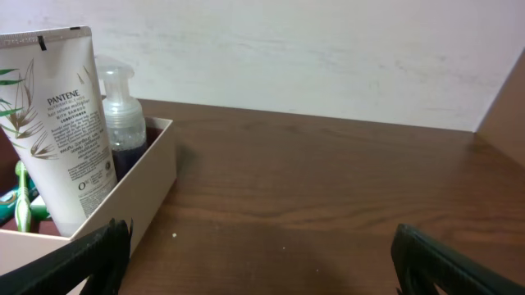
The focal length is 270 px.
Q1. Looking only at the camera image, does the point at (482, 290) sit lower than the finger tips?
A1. yes

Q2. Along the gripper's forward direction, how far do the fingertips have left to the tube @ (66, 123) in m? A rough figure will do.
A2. 0.10

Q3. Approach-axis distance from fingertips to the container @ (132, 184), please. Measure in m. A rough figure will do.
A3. 0.14

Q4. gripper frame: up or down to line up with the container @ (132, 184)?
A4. down

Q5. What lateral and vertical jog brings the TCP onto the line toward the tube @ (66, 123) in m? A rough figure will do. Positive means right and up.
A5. -0.13, 0.01

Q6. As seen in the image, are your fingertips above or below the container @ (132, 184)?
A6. below

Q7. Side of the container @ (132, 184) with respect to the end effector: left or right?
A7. left

